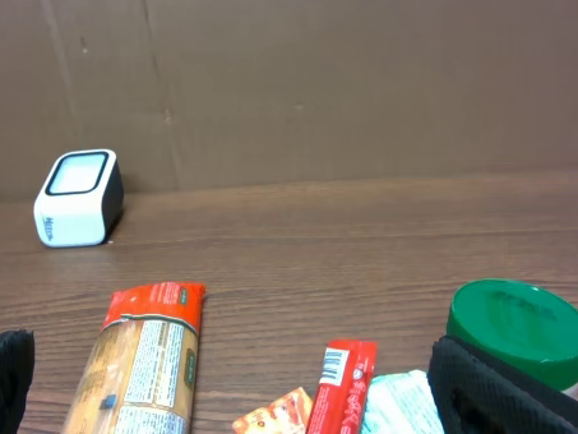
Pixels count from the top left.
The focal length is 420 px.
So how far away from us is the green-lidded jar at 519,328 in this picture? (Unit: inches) About 8.7 in.
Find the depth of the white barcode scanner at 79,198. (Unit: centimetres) About 51.1 cm.
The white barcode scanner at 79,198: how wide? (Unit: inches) 4.5 in or so.
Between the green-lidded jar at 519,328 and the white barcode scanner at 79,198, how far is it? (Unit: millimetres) About 457 mm apart.
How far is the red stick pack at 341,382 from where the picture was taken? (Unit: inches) Roughly 10.2 in.
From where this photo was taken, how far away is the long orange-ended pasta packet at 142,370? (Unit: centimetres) 28.6 cm from the camera.
